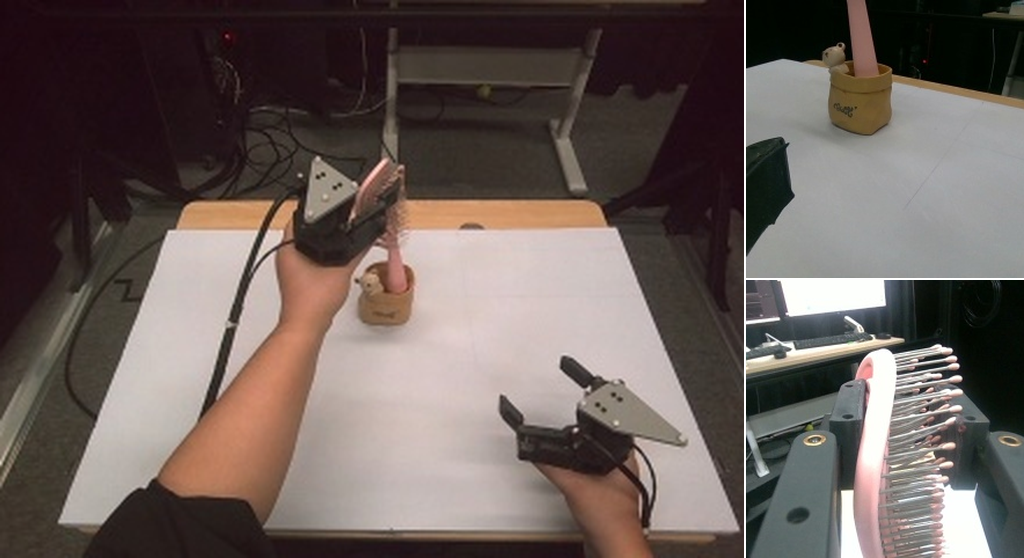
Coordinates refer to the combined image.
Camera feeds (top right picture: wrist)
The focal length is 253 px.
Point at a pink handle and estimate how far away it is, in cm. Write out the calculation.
Position in the image: (862, 41)
Opposite edges: (850, 39), (871, 37)
Size in pixels = sqrt((871 - 850)**2 + (39 - 37)**2) = 21 px
Real size ~ 2.4 cm
Distance = focal length * real size / size in pixels = 253 * 2.4 / 21 = 28.9 cm
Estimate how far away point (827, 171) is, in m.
0.26
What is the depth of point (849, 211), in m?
0.21
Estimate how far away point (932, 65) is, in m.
2.01
